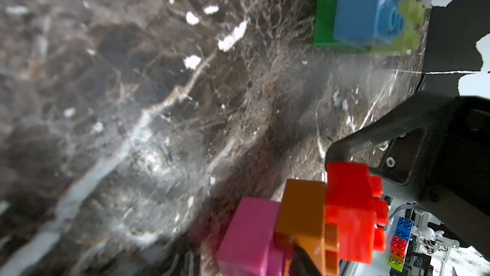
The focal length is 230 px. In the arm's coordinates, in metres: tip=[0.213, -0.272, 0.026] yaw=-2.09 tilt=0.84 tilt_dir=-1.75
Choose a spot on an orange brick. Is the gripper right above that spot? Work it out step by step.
Orange brick: at (303, 209)
Spot straight below the gripper: (241, 257)
Error right in the image ~ 0.023 m
Error up in the image ~ 0.016 m
Image right, in the arm's axes = (cos(yaw), sin(yaw)) = (cos(-2.09), sin(-2.09)) = (-0.496, -0.868)
Image up, in the arm's axes = (-sin(yaw), cos(yaw)) = (0.868, -0.496)
Move = error right * image right + error up * image up = 0.023 * (-0.496, -0.868) + 0.016 * (0.868, -0.496) = (0.002, -0.028) m
New position = tip + move = (0.213, -0.272) + (0.002, -0.028) = (0.215, -0.300) m
Length of the move = sqrt(0.002**2 + (-0.028)**2) = 0.028 m
Lined up (within 0.02 m)? 0.028 >= 0.02, so no
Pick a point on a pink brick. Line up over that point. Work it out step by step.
Pink brick: at (249, 248)
Spot straight below the gripper: (241, 257)
Error right in the image ~ 0.001 m
Error up in the image ~ 0.005 m
Image right, in the arm's axes = (cos(yaw), sin(yaw)) = (cos(-2.09), sin(-2.09)) = (-0.496, -0.868)
Image up, in the arm's axes = (-sin(yaw), cos(yaw)) = (0.868, -0.496)
Move = error right * image right + error up * image up = 0.001 * (-0.496, -0.868) + 0.005 * (0.868, -0.496) = (0.004, -0.003) m
New position = tip + move = (0.213, -0.272) + (0.004, -0.003) = (0.217, -0.275) m
Length of the move = sqrt(0.004**2 + (-0.003)**2) = 0.005 m
Lined up already (within 0.02 m)? 0.005 < 0.02, so yes
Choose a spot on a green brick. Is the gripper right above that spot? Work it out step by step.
Green brick: at (324, 16)
Spot straight below the gripper: (241, 257)
Error right in the image ~ 0.077 m
Error up in the image ~ 0.099 m
Image right, in the arm's axes = (cos(yaw), sin(yaw)) = (cos(-2.09), sin(-2.09)) = (-0.496, -0.868)
Image up, in the arm's axes = (-sin(yaw), cos(yaw)) = (0.868, -0.496)
Move = error right * image right + error up * image up = 0.077 * (-0.496, -0.868) + 0.099 * (0.868, -0.496) = (0.048, -0.116) m
New position = tip + move = (0.213, -0.272) + (0.048, -0.116) = (0.261, -0.388) m
Length of the move = sqrt(0.048**2 + (-0.116)**2) = 0.126 m
Lined up (within 0.02 m)? 0.126 >= 0.02, so no
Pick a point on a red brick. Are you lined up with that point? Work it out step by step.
Red brick: at (349, 212)
Spot straight below the gripper: (241, 257)
Error right in the image ~ 0.033 m
Error up in the image ~ 0.017 m
Image right, in the arm's axes = (cos(yaw), sin(yaw)) = (cos(-2.09), sin(-2.09)) = (-0.496, -0.868)
Image up, in the arm's axes = (-sin(yaw), cos(yaw)) = (0.868, -0.496)
Move = error right * image right + error up * image up = 0.033 * (-0.496, -0.868) + 0.017 * (0.868, -0.496) = (-0.002, -0.037) m
New position = tip + move = (0.213, -0.272) + (-0.002, -0.037) = (0.211, -0.309) m
Length of the move = sqrt((-0.002)**2 + (-0.037)**2) = 0.037 m
Lined up (within 0.02 m)? 0.037 >= 0.02, so no
